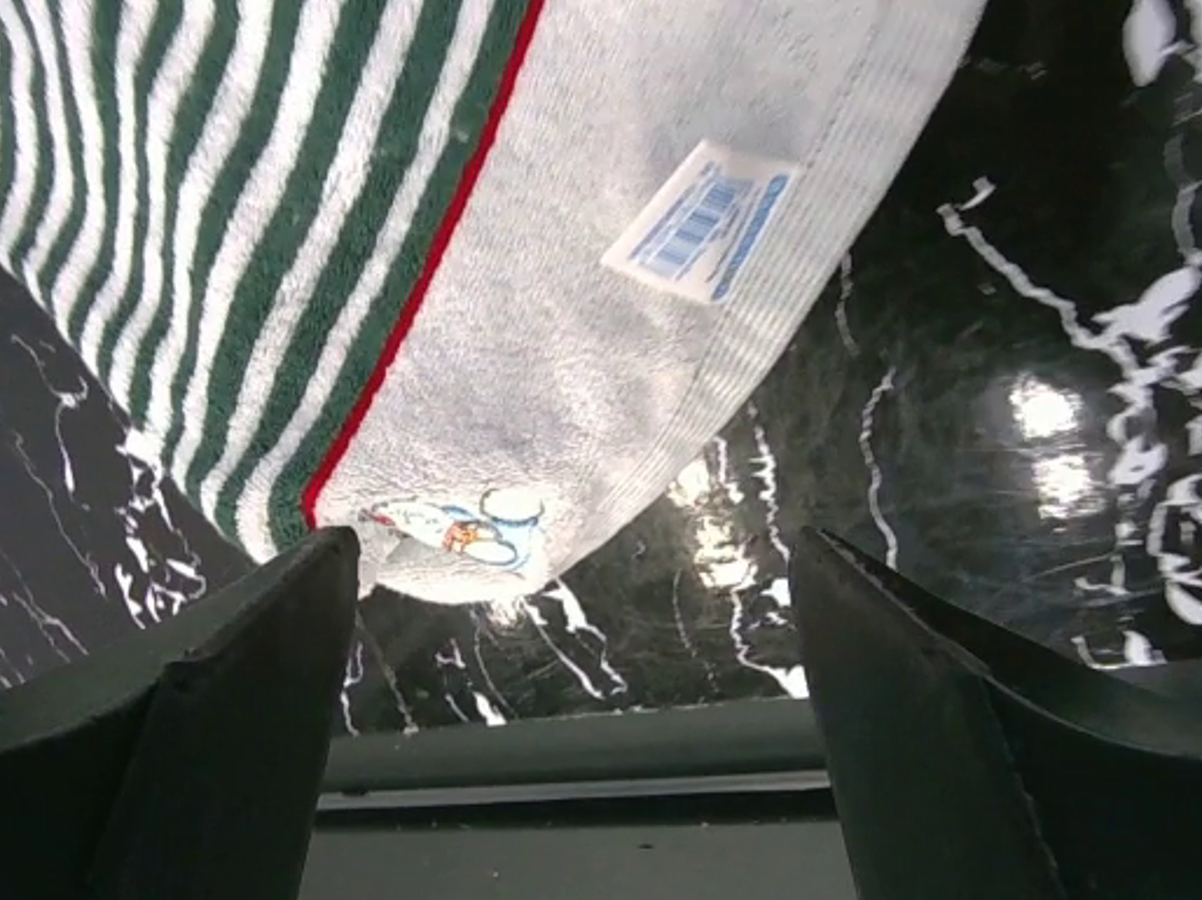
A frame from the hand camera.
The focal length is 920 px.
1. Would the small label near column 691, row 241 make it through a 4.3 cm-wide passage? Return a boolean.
True
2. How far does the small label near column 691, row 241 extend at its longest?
My estimate is 3.7 cm.
